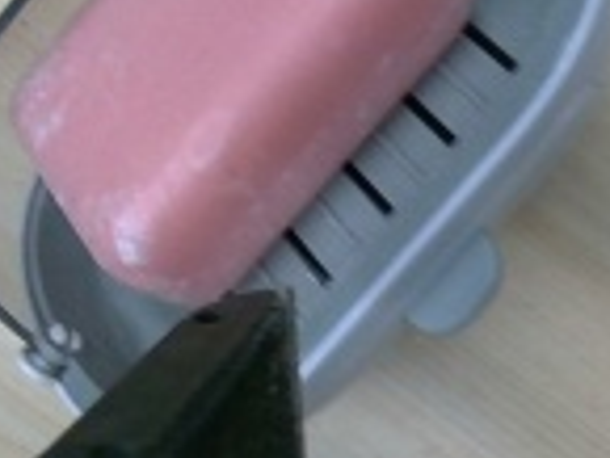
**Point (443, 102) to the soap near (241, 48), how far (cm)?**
roughly 3.8 cm

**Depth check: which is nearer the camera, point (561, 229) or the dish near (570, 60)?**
the dish near (570, 60)

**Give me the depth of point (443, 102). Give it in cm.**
roughly 16.9 cm

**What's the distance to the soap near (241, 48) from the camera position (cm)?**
roughly 15.4 cm

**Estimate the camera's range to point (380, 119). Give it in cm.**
roughly 17.3 cm

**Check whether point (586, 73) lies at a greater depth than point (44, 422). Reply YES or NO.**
NO

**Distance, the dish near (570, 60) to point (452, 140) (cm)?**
roughly 2.8 cm

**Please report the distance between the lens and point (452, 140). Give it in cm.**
roughly 17.0 cm

